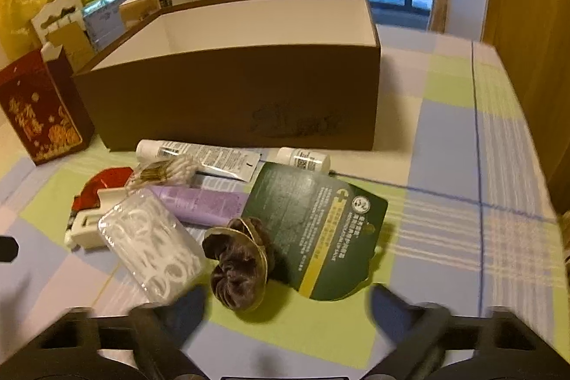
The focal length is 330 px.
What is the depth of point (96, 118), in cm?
34.8
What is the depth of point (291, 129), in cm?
32.6
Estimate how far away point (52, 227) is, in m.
0.310
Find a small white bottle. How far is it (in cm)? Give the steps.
Pixel: (315, 159)
Opposite edges: (278, 152), (329, 165)
Size in the image = sqrt((329 - 278)**2 + (165 - 152)**2) = 53 px
Physical size ~ 5.0 cm
Depth = focal length * physical size / size in the image = 330 * 5.0 / 53 = 31.1 cm
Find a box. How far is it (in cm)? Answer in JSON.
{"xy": [271, 69], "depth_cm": 27.6}
